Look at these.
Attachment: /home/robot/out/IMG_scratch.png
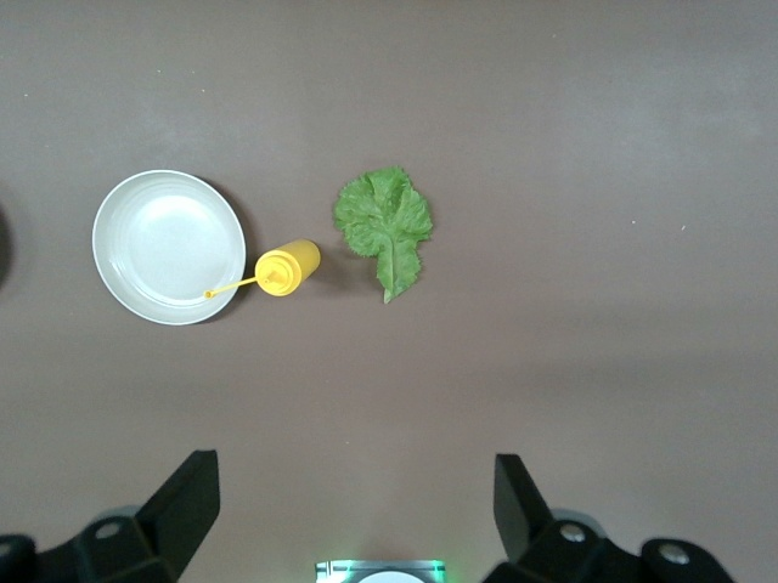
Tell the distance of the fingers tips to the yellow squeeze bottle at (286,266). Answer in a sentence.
The yellow squeeze bottle at (286,266) is 33.6 cm away.
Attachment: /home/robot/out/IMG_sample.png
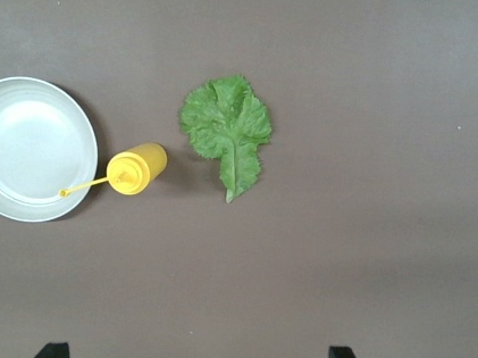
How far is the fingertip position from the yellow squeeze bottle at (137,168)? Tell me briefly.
Around 33.6 cm to the yellow squeeze bottle at (137,168).
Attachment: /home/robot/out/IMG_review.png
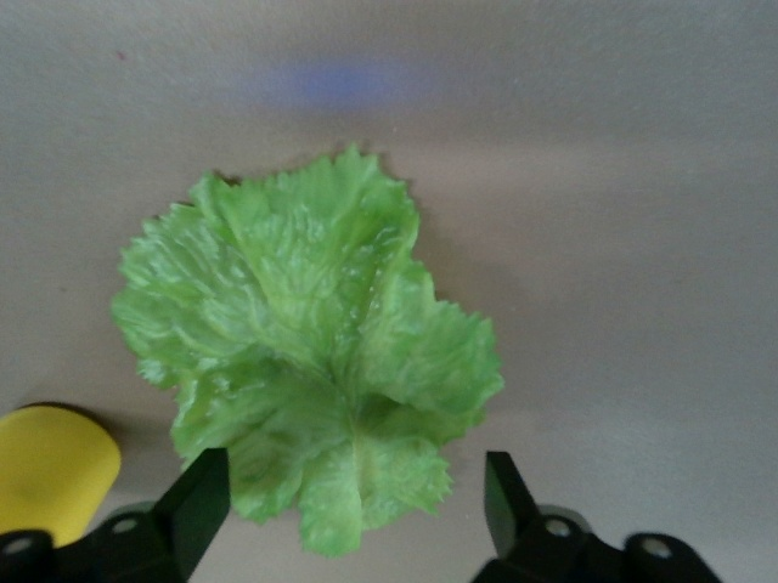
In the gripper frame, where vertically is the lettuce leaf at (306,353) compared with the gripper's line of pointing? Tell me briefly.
4.2 cm up in the wrist view.
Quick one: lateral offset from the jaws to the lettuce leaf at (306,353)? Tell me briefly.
1.7 cm to the left or so.
